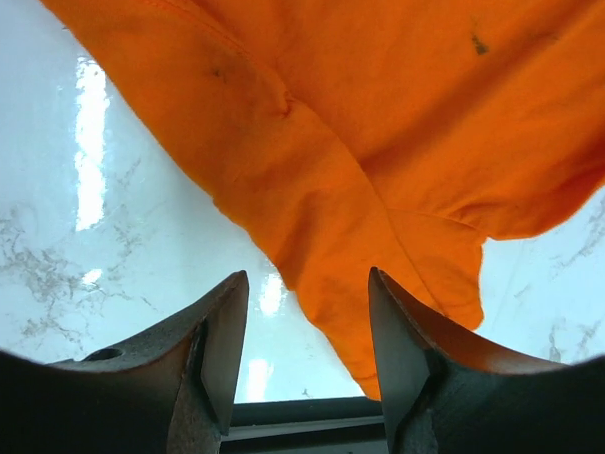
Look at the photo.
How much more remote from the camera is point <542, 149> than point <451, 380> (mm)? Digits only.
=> 155
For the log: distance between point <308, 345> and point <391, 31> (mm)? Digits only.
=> 166
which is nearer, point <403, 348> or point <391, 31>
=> point <403, 348>
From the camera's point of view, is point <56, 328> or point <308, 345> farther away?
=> point <308, 345>
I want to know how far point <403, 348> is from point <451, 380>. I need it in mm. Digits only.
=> 32
